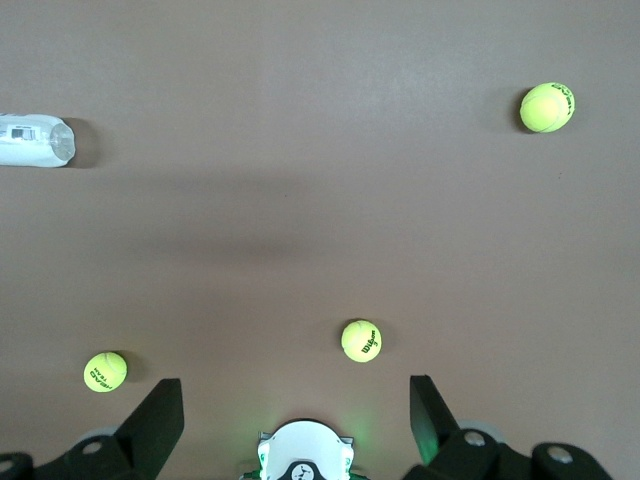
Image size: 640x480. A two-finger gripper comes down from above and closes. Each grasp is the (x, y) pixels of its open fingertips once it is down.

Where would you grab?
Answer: [[336, 341], [386, 335]]

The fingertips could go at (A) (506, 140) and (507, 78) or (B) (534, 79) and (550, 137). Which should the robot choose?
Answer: B

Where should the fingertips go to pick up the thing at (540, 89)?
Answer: [[540, 138], [547, 76]]

